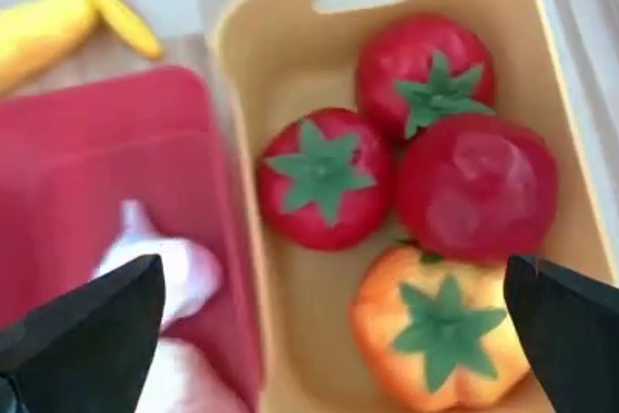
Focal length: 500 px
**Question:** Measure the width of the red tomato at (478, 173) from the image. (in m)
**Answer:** ~0.059 m

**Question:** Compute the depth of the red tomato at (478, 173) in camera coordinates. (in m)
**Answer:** ~0.184 m

